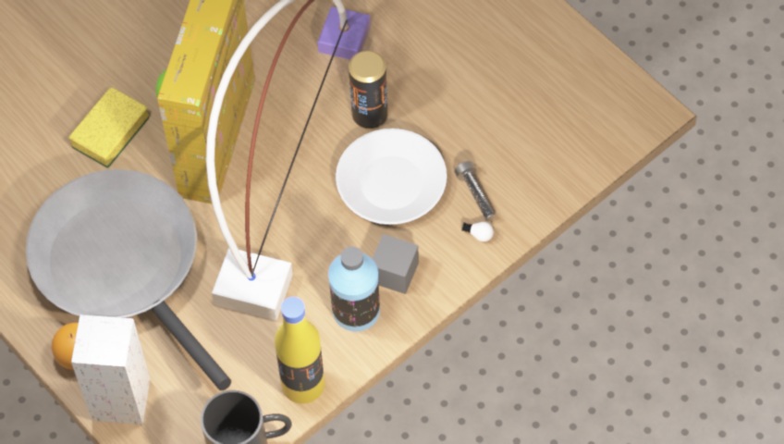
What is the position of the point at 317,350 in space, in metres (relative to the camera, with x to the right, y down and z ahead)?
(-0.098, 0.168, 2.782)

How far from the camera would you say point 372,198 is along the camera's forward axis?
3041 mm

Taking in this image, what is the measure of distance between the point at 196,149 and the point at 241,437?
399 mm

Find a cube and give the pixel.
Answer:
(396, 263)

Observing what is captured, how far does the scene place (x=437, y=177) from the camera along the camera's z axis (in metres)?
3.042

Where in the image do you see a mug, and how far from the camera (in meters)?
(238, 420), 2.876 meters

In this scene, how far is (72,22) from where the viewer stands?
3.206m

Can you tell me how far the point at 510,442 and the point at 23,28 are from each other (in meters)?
1.147

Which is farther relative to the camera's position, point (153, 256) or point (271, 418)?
point (153, 256)

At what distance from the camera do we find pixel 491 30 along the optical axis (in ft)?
10.447

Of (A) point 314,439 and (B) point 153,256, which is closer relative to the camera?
(B) point 153,256

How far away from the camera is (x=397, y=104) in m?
3.123

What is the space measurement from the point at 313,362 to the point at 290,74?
542 millimetres

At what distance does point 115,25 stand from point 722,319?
4.211 feet

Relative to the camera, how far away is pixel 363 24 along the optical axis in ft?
10.360

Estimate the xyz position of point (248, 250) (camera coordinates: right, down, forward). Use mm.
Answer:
(-197, 39, 2898)

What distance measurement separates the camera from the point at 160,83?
3.081m

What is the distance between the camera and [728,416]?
12.258 ft

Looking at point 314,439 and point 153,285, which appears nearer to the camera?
point 153,285
